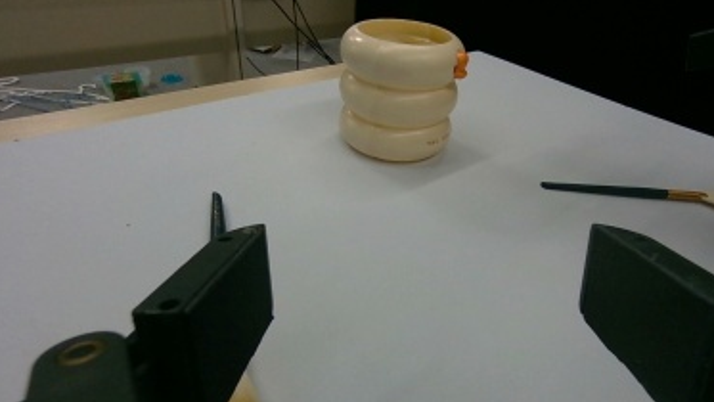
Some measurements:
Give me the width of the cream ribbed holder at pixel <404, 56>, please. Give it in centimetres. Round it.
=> roughly 9 centimetres
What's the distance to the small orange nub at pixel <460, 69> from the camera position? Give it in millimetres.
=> The small orange nub at pixel <460, 69> sits about 327 millimetres away.
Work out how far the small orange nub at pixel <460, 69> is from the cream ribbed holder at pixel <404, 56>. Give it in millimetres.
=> ~50 millimetres
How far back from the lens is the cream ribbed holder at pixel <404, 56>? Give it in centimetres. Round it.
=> I'd estimate 30 centimetres.
